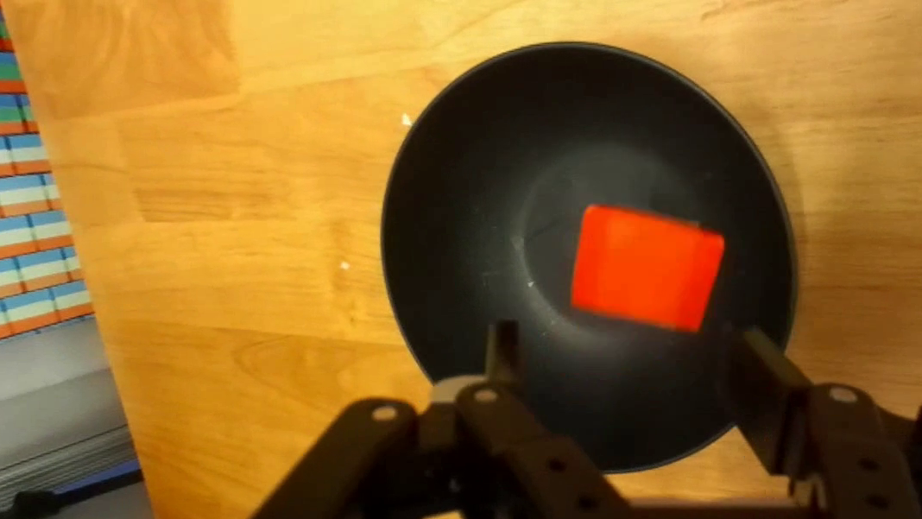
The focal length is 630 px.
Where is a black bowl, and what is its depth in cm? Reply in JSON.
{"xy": [569, 128], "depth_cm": 28.7}
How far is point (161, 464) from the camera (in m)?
0.583
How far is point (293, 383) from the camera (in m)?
0.457
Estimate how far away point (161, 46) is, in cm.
41.0
